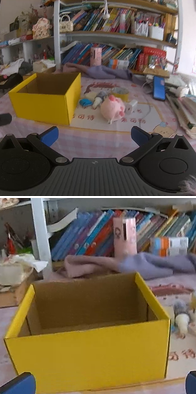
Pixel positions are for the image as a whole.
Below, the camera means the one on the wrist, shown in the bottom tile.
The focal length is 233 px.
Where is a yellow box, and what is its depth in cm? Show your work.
Pixel: (90, 349)
Endpoints: (4, 343), (169, 325)
Apparent span = √((169 − 4)² + (343 − 325)²) = 166 px
Real span ≈ 23.2 cm
Distance from the camera = focal length × real span ÷ apparent span = 233 × 23.2 ÷ 166 = 32.6 cm
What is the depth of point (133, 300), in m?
0.513
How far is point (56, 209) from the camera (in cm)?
95.9
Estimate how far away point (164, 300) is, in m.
0.629
